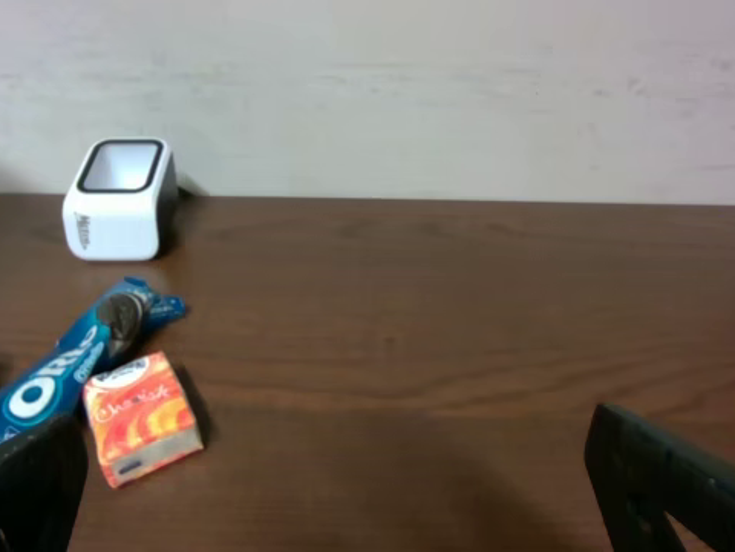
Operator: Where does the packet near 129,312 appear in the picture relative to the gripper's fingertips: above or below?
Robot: above
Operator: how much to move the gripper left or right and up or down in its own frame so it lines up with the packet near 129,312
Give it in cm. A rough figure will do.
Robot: left 14 centimetres, then down 10 centimetres
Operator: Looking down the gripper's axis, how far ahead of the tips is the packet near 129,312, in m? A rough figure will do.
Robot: 0.24 metres
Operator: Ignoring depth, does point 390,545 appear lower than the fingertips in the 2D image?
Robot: yes
